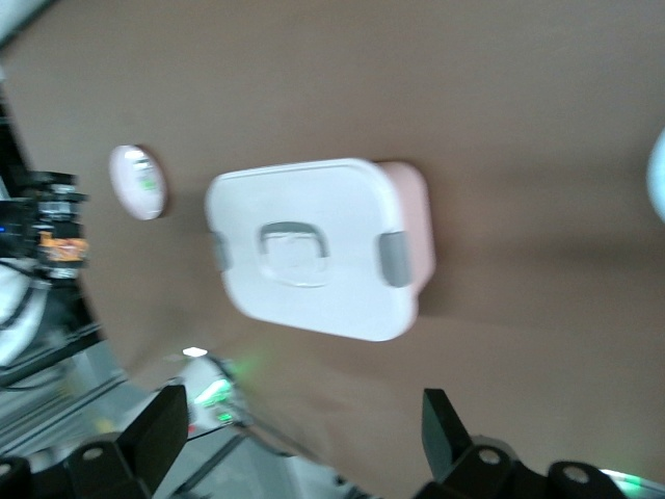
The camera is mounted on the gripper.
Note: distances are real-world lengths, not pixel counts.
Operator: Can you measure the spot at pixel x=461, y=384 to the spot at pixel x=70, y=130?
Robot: distance from the spot at pixel x=461, y=384 to the spot at pixel x=70, y=130 is roughly 120.6 cm
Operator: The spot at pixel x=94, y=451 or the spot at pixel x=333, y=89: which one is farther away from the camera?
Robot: Of the spot at pixel x=94, y=451 and the spot at pixel x=333, y=89, the camera is farther from the spot at pixel x=333, y=89.
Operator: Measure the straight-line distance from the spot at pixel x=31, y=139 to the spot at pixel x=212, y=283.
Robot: Taking depth into account, the spot at pixel x=31, y=139 and the spot at pixel x=212, y=283 are 87.7 cm apart.
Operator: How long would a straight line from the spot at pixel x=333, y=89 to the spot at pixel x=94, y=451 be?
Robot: The segment joining the spot at pixel x=333, y=89 and the spot at pixel x=94, y=451 has a length of 58.8 cm.
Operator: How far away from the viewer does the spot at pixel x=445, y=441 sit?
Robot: The distance between the lens and the spot at pixel x=445, y=441 is 11.7 cm.
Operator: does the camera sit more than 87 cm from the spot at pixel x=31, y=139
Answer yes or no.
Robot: Yes
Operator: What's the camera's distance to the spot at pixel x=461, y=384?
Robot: From the lens, the spot at pixel x=461, y=384 is about 65.8 cm away.
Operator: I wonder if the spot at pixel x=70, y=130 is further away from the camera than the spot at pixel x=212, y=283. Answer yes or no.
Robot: Yes
